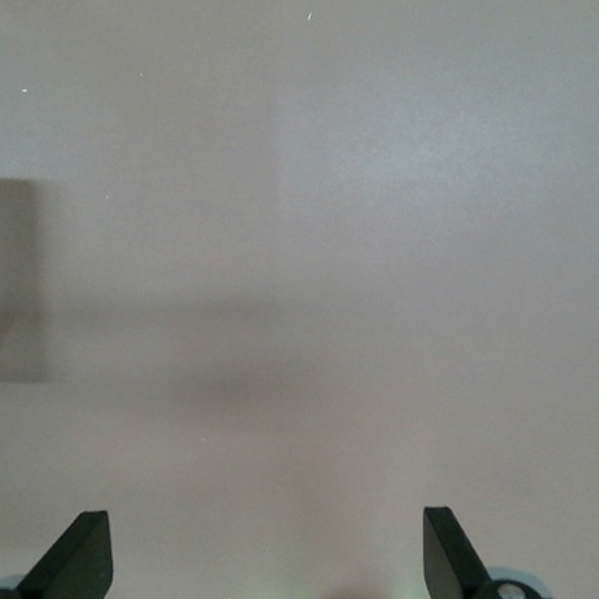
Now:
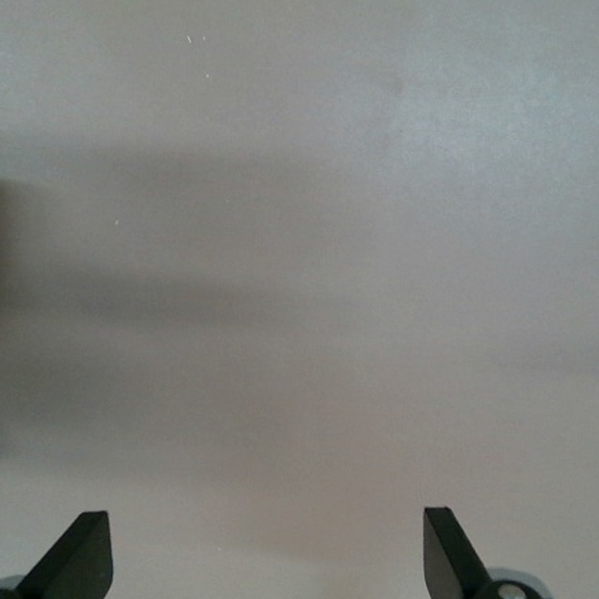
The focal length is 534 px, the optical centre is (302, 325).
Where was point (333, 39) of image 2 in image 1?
[230, 63]
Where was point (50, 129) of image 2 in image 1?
[61, 144]
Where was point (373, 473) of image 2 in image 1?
[306, 362]
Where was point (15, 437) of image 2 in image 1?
[49, 367]
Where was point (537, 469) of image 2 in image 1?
[426, 343]
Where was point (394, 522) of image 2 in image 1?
[330, 401]
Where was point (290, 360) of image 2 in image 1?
[234, 281]
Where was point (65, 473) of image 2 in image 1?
[85, 391]
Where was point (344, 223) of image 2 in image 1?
[255, 178]
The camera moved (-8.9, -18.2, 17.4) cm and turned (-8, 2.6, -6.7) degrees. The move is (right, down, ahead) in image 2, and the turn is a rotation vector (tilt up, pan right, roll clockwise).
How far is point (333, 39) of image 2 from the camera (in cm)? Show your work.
Same point in image 1: (230, 63)
Lens distortion: small
Corrected for the turn = (230, 63) rotated by (8, -2.6, 6.7) degrees = (237, -48)
Parallax in x = 237 − 333 = -96 px
Pixels from centre = 237 − 302 = -65 px
Depth = (focal length × move right − pixels from centre × move ahead) / parallax = (534 × (-8.9) − (-65) × 17.4) / (-96) = (-4752.6 − (-1131)) / (-96) = -3621.6 / (-96) = 37.7 cm
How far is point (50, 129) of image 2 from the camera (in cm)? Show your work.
Same point in image 1: (61, 144)
Lens distortion: small
Corrected for the turn = (61, 144) rotated by (8, -2.6, 6.7) degrees = (44, 19)
Parallax in y = 19 − 129 = -110 px
Pixels from centre = 19 − 325 = -306 px
Depth = (focal length × move down − pixels from centre × move ahead) / parallax = (534 × (-18.2) − (-306) × 17.4) / (-110) = (-9718.8 − (-5324.4)) / (-110) = -4394.4 / (-110) = 39.9 cm
